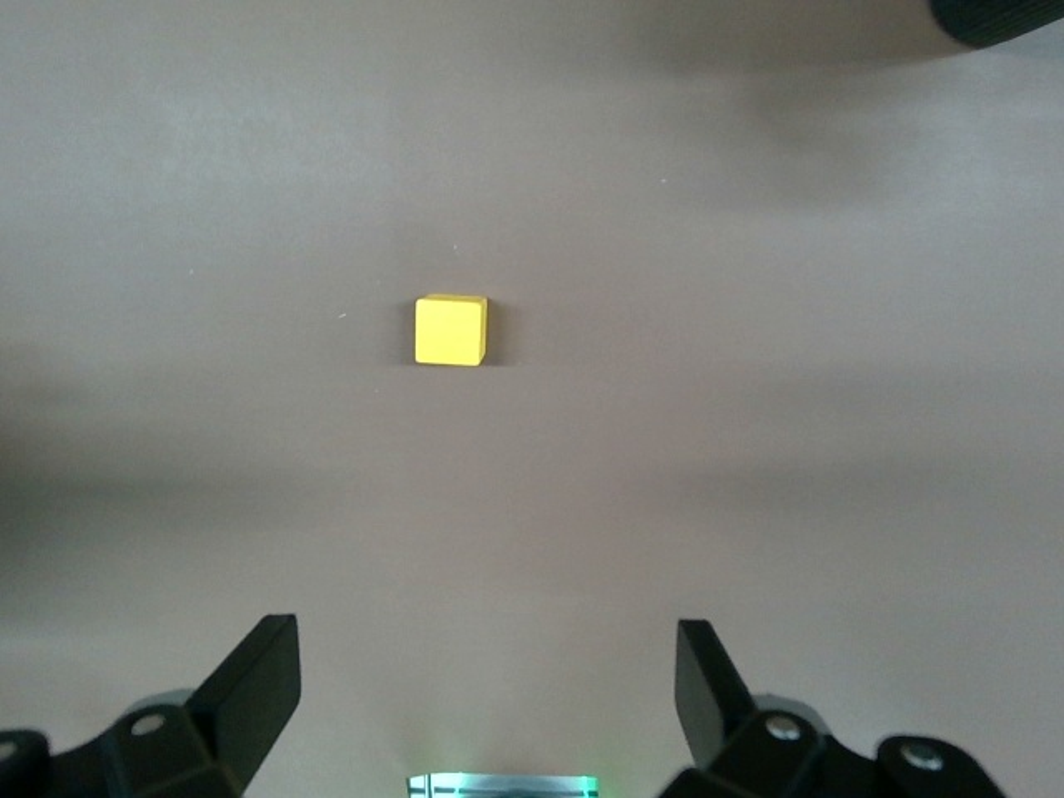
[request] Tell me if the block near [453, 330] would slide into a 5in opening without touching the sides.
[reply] Yes
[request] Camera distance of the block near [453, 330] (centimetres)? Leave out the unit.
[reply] 49
